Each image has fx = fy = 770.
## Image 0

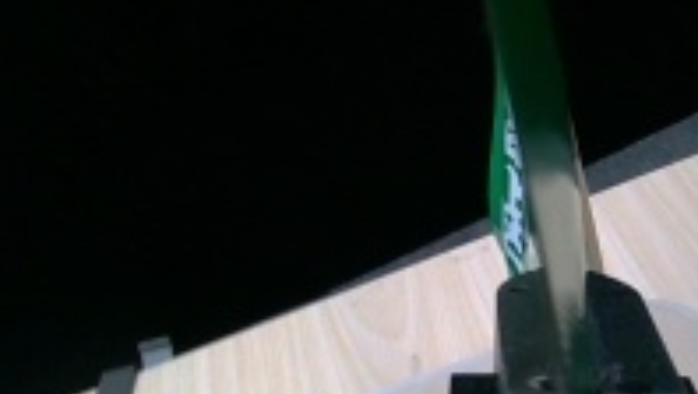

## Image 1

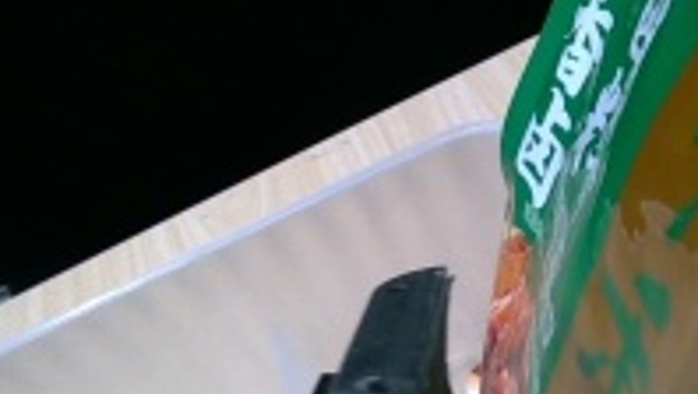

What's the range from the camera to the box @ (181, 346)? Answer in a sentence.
The box @ (181, 346) sits about 246 millimeters away.
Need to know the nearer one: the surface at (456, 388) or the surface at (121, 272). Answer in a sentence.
That's the surface at (456, 388).
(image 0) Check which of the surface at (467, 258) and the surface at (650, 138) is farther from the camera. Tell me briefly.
the surface at (650, 138)
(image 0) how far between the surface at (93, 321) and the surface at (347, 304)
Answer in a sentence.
The distance is about 735 millimeters.
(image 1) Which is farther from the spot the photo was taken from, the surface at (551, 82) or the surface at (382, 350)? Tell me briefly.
Probably the surface at (551, 82).
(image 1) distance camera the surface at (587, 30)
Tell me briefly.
Maybe 164 millimeters.
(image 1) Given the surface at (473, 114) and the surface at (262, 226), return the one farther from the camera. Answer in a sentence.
The surface at (473, 114) is the farther one.
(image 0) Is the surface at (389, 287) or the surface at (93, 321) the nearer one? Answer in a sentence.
The surface at (389, 287) is the nearer one.
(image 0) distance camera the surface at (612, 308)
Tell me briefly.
Close to 89 millimeters.
